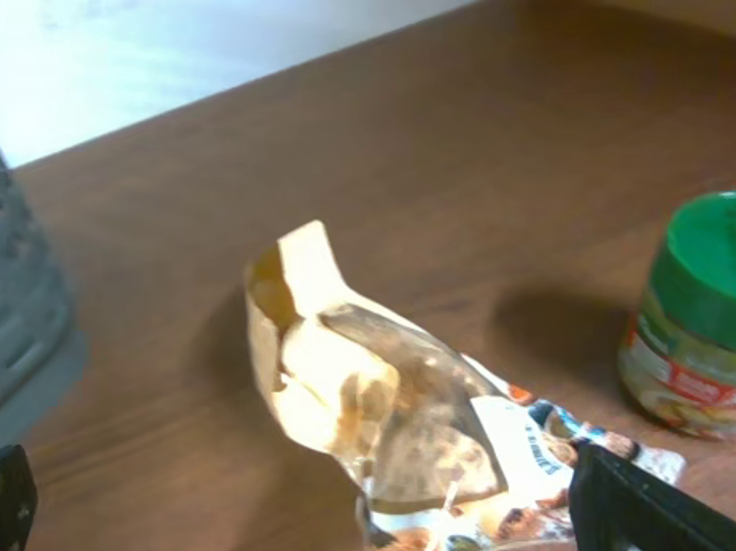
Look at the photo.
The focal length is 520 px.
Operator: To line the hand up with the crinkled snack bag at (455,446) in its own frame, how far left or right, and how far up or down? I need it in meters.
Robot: Shift 0.055 meters right and 0.064 meters down.
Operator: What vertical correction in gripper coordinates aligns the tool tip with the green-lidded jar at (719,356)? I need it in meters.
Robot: Shift 0.030 meters down.
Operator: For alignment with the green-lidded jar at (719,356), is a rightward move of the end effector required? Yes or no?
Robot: yes
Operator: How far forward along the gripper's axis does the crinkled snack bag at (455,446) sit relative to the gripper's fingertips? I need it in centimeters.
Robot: 7.8 centimeters ahead.
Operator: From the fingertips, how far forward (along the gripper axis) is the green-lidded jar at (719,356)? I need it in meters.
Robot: The green-lidded jar at (719,356): 0.088 meters.
